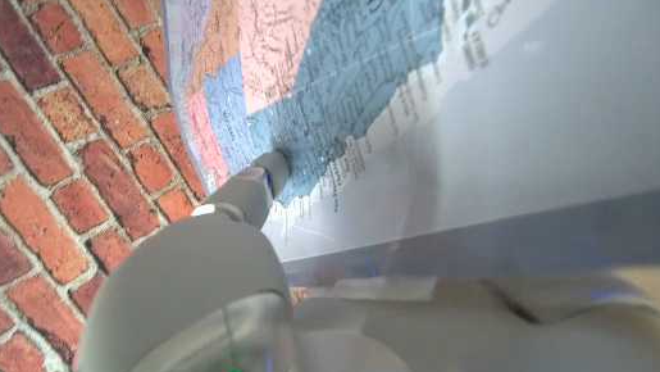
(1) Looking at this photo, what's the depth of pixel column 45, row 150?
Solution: I'd estimate 50.0 centimetres.
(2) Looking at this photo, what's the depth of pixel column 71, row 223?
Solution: I'd estimate 50.3 centimetres.
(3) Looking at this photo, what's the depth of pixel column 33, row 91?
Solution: I'd estimate 50.4 centimetres.
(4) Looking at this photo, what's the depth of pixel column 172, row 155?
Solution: I'd estimate 58.8 centimetres.
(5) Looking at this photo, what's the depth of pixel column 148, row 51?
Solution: I'd estimate 59.2 centimetres.
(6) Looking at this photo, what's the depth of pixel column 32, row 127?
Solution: I'd estimate 49.7 centimetres.
